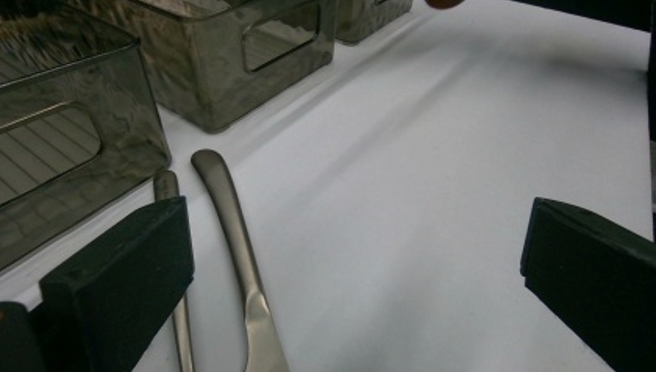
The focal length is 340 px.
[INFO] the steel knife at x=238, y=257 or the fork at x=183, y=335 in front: the fork
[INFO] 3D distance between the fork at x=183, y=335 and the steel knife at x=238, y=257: 4.1 cm
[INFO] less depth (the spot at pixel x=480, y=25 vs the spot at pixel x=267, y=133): the spot at pixel x=267, y=133
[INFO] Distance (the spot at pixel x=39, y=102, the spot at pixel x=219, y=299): 10.9 cm
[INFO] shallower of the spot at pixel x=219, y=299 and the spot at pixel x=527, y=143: the spot at pixel x=219, y=299
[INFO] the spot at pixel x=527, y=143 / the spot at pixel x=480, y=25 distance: 22.4 cm
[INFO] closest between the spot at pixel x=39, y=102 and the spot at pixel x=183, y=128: the spot at pixel x=39, y=102
